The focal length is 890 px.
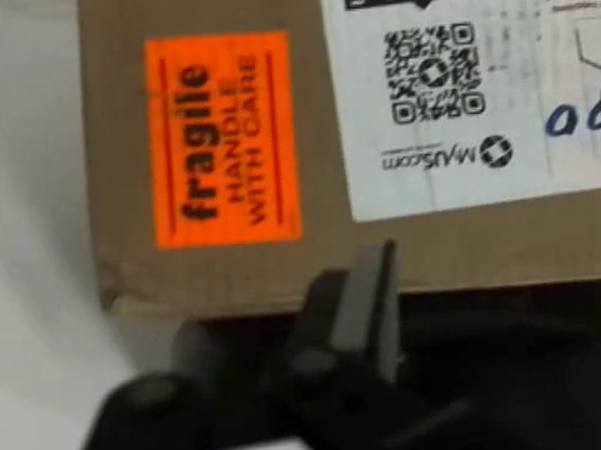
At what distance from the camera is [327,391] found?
0.112 meters

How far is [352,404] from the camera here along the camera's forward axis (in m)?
0.109

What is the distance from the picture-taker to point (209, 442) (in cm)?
11.0

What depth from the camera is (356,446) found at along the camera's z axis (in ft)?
0.334

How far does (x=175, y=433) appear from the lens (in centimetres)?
10.7

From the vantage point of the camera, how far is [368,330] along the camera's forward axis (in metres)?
0.128

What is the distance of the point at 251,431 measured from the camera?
0.382 feet
